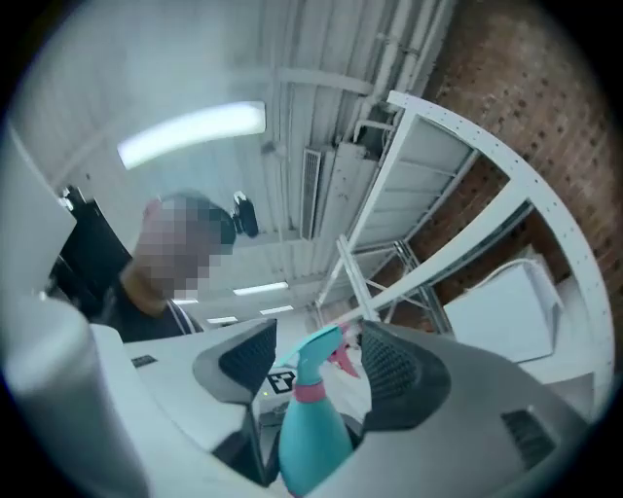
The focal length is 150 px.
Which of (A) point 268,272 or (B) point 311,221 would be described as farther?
(A) point 268,272

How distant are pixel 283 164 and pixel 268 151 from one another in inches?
21.54

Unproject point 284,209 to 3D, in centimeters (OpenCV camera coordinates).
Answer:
(-41.5, -61.0, 205.4)

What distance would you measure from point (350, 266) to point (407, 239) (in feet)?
2.073

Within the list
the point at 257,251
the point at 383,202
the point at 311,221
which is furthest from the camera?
the point at 257,251

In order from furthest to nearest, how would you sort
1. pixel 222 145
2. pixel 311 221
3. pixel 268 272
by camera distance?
pixel 268 272 → pixel 311 221 → pixel 222 145

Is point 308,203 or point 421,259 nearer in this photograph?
point 421,259

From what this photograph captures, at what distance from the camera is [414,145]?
47.9 centimetres

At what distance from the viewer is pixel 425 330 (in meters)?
1.129

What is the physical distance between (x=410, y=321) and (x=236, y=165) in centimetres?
252.8

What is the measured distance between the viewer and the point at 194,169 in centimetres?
120.9

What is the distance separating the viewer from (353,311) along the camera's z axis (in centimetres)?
116.2

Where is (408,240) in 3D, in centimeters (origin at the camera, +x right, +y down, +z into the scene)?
(88.4, -10.3, 123.0)

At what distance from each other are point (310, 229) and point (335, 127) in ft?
4.163

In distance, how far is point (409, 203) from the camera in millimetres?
826

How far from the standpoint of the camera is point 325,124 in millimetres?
1186

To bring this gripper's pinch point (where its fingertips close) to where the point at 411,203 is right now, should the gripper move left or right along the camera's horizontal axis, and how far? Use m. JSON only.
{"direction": "right", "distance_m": 0.647}

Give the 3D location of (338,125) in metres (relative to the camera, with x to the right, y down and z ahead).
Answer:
(0.252, -1.282, 1.216)

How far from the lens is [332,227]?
206.8 cm

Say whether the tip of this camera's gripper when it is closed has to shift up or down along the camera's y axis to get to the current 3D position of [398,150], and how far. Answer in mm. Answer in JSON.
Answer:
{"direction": "up", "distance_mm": 458}

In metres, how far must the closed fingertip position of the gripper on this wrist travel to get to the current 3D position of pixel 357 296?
1.018

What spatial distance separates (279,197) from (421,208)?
1.595m

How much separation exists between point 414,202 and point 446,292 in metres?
0.751

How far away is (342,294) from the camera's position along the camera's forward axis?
261.9 cm

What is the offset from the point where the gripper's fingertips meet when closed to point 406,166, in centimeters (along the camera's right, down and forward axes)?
(45.0, -45.9, 46.9)

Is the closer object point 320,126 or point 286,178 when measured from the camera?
point 320,126

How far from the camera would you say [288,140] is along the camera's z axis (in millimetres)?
1265
